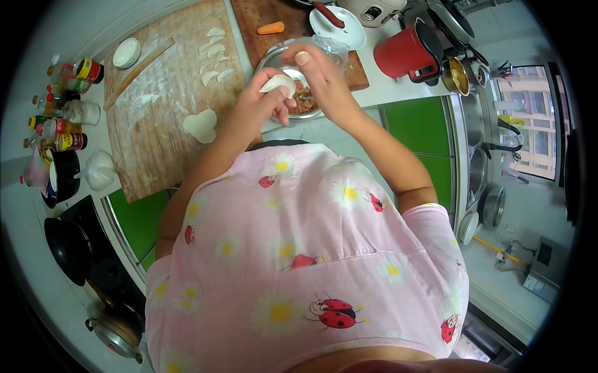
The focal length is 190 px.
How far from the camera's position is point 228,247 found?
0.627 ft

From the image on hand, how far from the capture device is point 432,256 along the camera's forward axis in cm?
16.2

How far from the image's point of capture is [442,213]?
21.8cm

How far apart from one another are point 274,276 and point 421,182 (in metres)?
0.284

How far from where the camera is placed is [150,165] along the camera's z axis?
44.2 centimetres

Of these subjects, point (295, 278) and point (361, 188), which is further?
point (361, 188)

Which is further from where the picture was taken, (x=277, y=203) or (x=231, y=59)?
(x=231, y=59)

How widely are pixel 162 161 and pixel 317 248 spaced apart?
0.474 metres

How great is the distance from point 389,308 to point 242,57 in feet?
1.998

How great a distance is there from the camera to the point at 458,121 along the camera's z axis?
0.645m

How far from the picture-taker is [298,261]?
18.0 cm

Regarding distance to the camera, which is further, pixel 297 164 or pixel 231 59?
pixel 231 59

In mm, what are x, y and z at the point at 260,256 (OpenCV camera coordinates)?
(-28, 81, 182)

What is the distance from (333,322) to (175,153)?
514 millimetres

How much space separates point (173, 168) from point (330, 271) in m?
0.477

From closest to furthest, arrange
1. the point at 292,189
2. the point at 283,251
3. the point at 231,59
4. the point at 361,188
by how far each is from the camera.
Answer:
the point at 283,251
the point at 361,188
the point at 292,189
the point at 231,59

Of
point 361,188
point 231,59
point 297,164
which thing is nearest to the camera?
point 361,188

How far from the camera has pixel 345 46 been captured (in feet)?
1.207

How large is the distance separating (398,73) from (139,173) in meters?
0.902

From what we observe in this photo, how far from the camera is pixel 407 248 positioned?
0.183 meters

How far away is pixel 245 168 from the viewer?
0.318 metres

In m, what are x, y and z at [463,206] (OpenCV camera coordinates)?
(0.984, 0.163, 0.719)

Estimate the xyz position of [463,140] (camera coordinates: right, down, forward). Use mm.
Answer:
(920, -194, 665)
